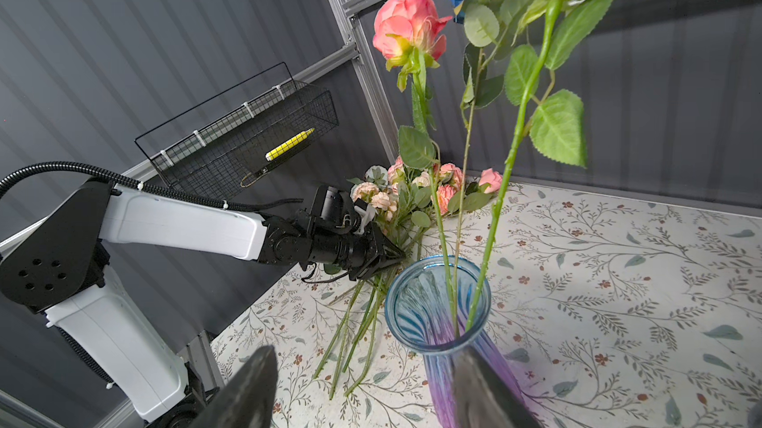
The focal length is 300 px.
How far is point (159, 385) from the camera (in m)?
0.387
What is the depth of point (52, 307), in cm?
31.4
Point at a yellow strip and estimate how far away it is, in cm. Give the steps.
Pixel: (297, 137)
Edges: (266, 159), (314, 128)
Apparent size = √((314 - 266)² + (159 - 128)²) = 57 px
Real size ≈ 12.3 cm
Distance = focal length · real size / apparent size = 300 · 12.3 / 57 = 64.7 cm
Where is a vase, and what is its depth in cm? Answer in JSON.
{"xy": [419, 318], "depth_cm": 30.9}
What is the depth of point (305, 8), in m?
0.775
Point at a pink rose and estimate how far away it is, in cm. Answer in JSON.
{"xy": [490, 177], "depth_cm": 68.4}
